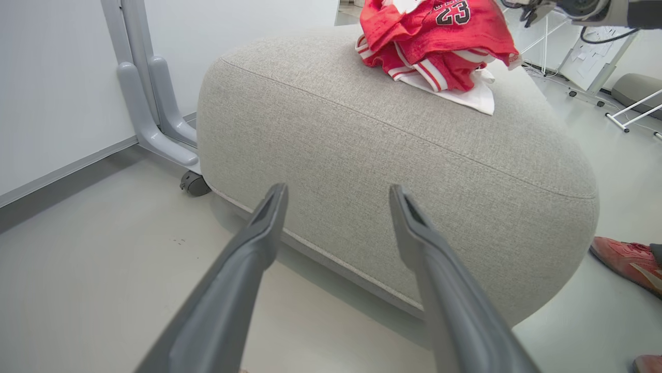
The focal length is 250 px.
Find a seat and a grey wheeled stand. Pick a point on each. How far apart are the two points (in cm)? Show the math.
Seat: pixel (392, 155), depth ≈ 26.8 cm
Grey wheeled stand: pixel (154, 103), depth ≈ 55.5 cm
Gap in the image plane ≈ 48.1 cm
Depth gap = 55.5 - 26.8 = 28.7 cm
Total distance = √(gap in the image plane² + depth gap²) = √(48.1² + 28.7²) = 56.0 cm
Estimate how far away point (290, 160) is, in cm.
31.3
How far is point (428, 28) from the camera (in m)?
0.276
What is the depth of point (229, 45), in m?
0.690
